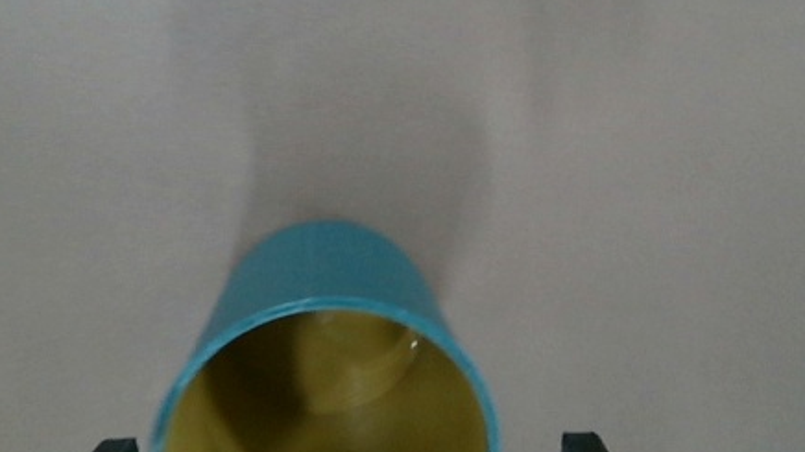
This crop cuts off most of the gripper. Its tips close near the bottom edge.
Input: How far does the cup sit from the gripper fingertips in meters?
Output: 0.09
